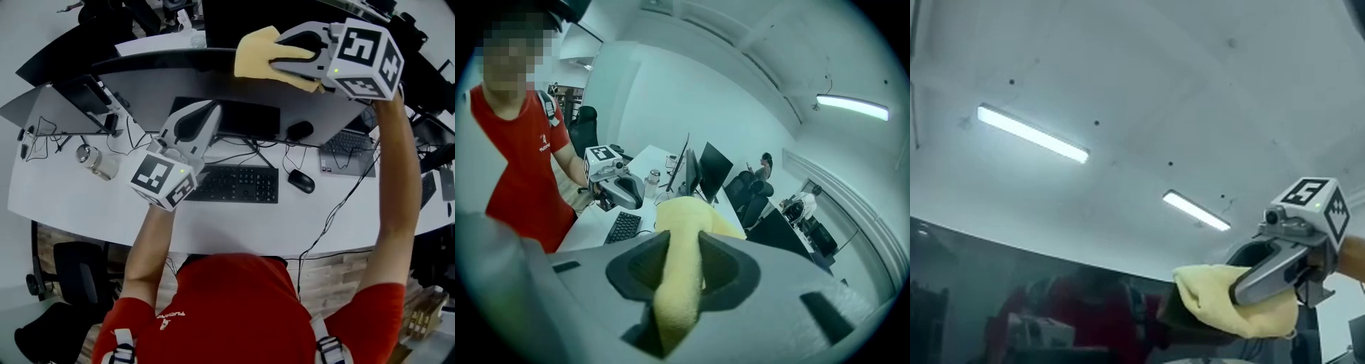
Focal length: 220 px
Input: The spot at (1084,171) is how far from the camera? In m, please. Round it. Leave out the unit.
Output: 3.3
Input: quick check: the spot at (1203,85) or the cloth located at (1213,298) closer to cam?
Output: cloth located at (1213,298)
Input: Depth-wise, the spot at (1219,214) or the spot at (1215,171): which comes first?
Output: spot at (1215,171)
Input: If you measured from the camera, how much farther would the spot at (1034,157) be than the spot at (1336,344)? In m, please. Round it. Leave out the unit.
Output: 1.8
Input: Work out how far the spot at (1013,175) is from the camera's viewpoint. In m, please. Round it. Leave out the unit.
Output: 3.4
